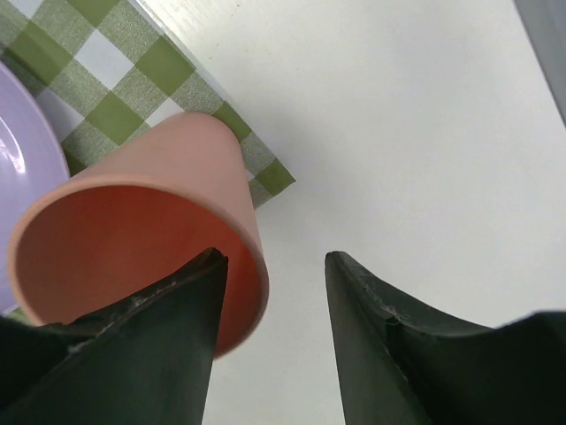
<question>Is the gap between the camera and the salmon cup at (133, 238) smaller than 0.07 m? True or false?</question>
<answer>False</answer>
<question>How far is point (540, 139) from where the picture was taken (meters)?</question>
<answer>0.296 m</answer>
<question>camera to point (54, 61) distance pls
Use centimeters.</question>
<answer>19.4 cm</answer>
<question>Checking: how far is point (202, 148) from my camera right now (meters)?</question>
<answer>0.146 m</answer>
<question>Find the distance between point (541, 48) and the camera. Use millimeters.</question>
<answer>265 mm</answer>
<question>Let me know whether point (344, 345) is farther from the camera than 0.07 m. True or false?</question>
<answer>True</answer>
